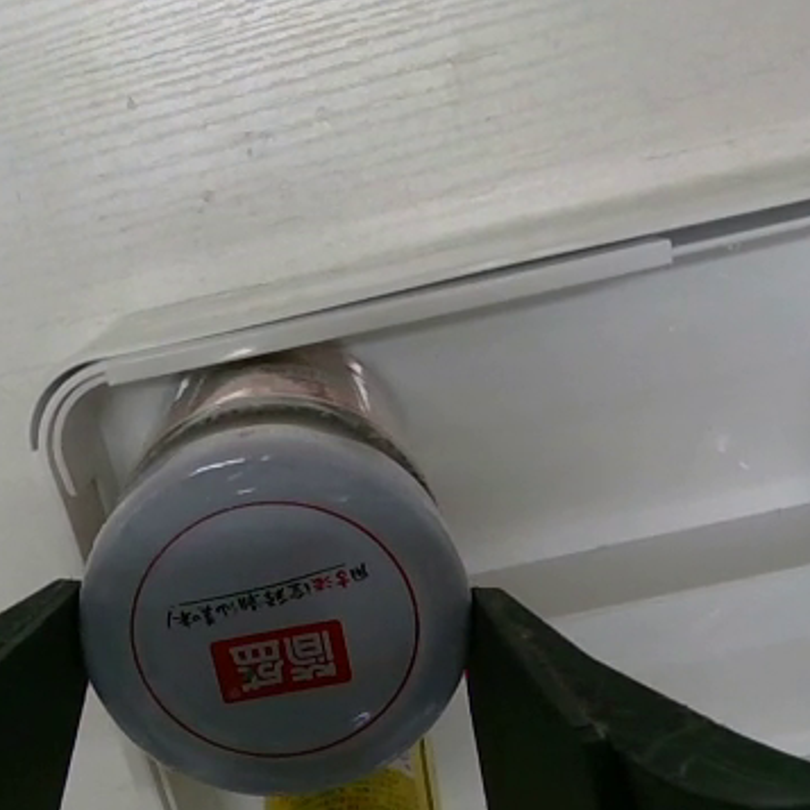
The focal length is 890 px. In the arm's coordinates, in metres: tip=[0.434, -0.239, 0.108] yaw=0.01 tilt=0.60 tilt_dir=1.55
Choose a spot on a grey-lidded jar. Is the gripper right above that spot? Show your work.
Grey-lidded jar: at (275, 593)
Spot straight below the gripper: (275, 605)
Gap right in the picture ≈ 0.000 m
Gap up in the picture ≈ 0.008 m
Picture right, in the arm's axes = (cos(yaw), sin(yaw)) = (cos(0.01), sin(0.01)) = (1.000, 0.010)
Picture up, in the arm's axes = (-sin(yaw), cos(yaw)) = (-0.010, 1.000)
Move = gap right · picture right + gap up · picture up = 0.000 · (1.000, 0.010) + 0.008 · (-0.010, 1.000) = (0.000, 0.008) m
Goal = tip + move = (0.434, -0.239) + (0.000, 0.008) = (0.434, -0.231) m
Length of the move = √(0.000² + 0.008²) = 0.008 m
Lined up (within 0.02 m)? 0.008 < 0.02, so yes
